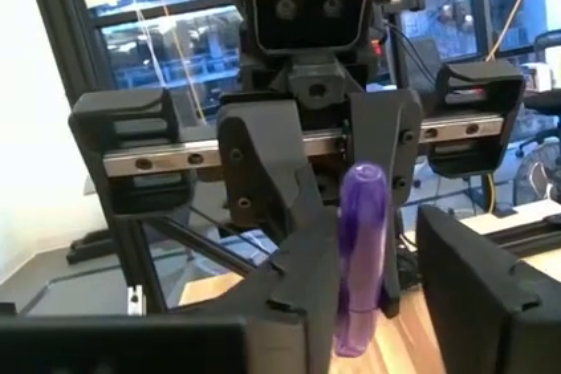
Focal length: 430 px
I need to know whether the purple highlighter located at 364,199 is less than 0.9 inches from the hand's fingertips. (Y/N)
Y
